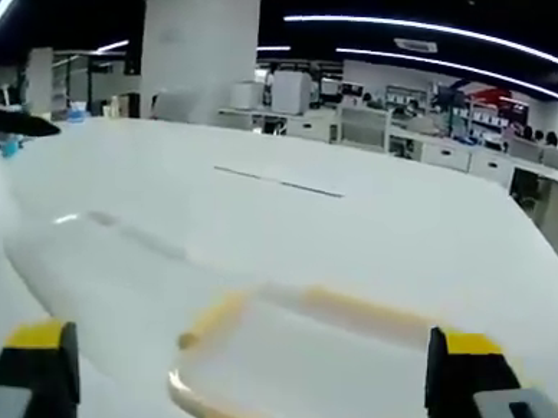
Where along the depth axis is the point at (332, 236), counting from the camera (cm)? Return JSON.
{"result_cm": 39.3}

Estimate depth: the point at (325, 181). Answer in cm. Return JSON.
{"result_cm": 63.4}

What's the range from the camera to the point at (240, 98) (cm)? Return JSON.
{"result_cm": 284.3}

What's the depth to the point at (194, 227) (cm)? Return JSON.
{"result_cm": 37.6}

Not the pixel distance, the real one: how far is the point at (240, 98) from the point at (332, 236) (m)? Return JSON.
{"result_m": 2.733}

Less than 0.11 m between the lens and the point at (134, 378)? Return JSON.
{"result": false}

